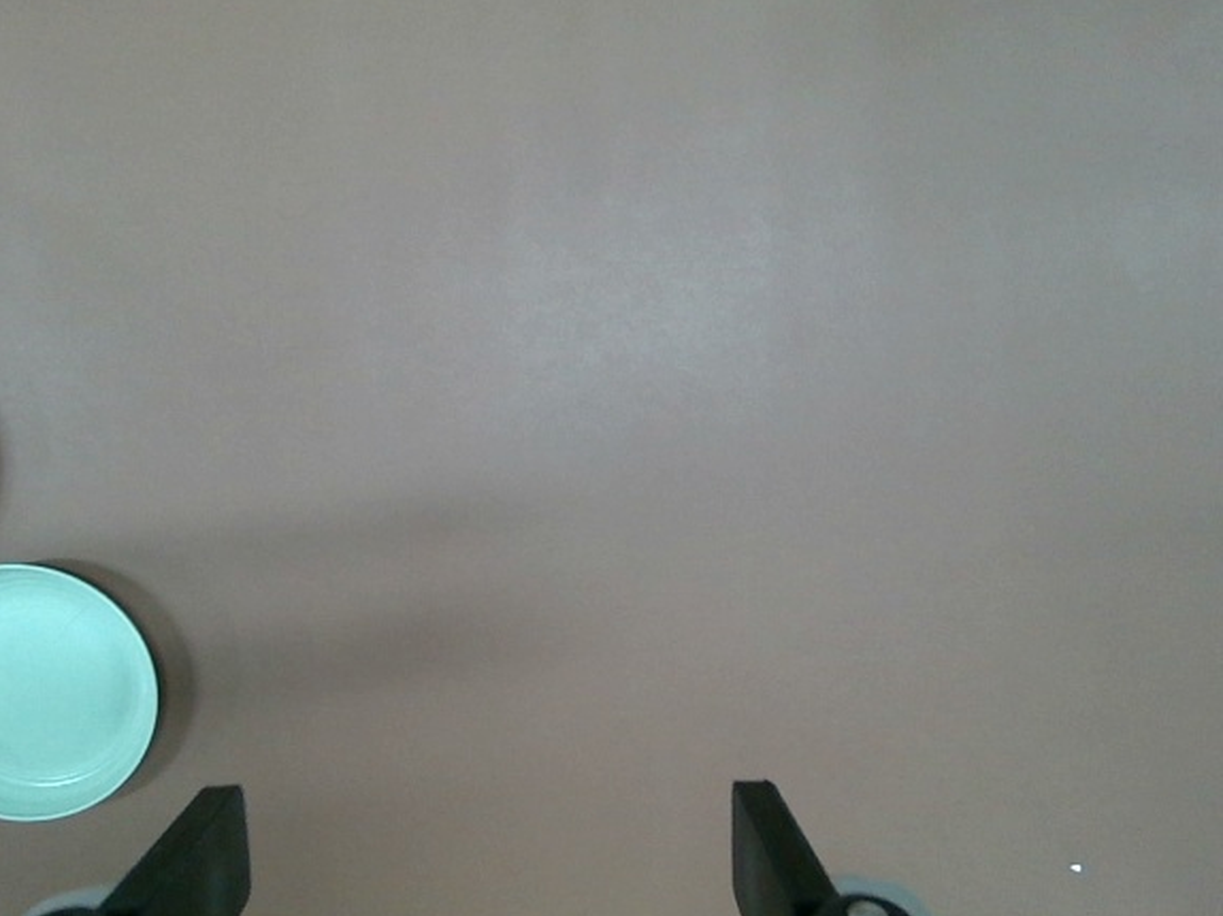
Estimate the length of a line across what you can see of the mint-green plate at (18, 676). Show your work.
Real span: about 19.7 cm
Edge pixels: (20, 565), (20, 819)
Span in pixels = 819 - 565 = 254 px
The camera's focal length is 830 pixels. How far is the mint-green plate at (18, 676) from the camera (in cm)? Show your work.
Depth = focal length * real span / span in pixels = 830 * 19.7 / 254 = 64.4 cm
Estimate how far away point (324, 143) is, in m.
0.58
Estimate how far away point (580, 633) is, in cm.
64.1
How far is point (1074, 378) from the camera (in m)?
0.63
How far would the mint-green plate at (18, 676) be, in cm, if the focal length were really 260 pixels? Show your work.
Depth = focal length * real span / span in pixels = 260 * 19.7 / 254 = 20.2 cm
